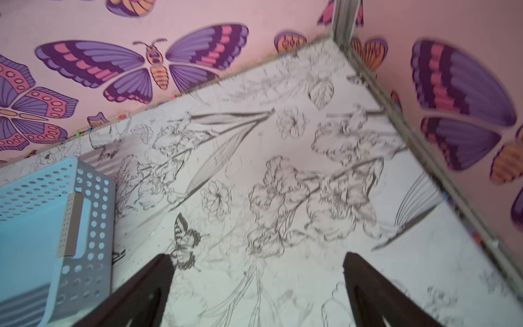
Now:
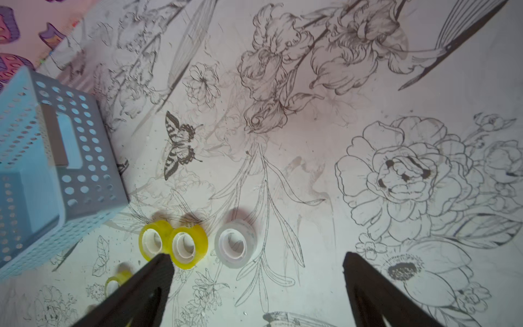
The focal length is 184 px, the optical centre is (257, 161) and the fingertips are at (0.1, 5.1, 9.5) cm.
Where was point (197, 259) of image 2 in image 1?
out of view
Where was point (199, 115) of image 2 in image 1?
[208, 225]
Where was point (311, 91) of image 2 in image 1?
[305, 231]
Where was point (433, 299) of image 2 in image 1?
out of view
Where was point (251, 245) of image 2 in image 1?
out of view
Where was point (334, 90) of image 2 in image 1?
[323, 235]
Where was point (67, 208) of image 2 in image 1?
[53, 307]
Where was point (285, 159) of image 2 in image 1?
[278, 289]
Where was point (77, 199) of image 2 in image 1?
[66, 294]
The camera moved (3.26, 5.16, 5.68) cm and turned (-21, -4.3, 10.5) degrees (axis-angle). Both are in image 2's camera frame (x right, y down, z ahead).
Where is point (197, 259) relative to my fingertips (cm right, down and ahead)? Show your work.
In image 1: out of view, so can't triangulate
Depth by eye ≈ 22.6 cm
Right of the camera ≈ -7.3 cm
Down from the camera ≈ 11.2 cm
Offset = (right, down, depth) - fingertips = (-7.3, 11.2, 22.6) - (0.1, 5.1, 9.5) = (-7.4, 6.1, 13.1) cm
Between the fingers? no
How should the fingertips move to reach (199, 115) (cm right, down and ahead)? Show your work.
In image 1: (208, 225)
Lens distortion: small, but non-square pixels can throw off triangulation
Depth by eye ≈ 24.7 cm
Right of the camera ≈ -7.8 cm
Down from the camera ≈ -5.7 cm
Offset = (right, down, depth) - fingertips = (-7.8, -5.7, 24.7) - (0.1, 5.1, 9.5) = (-7.9, -10.8, 15.2) cm
Between the fingers? no
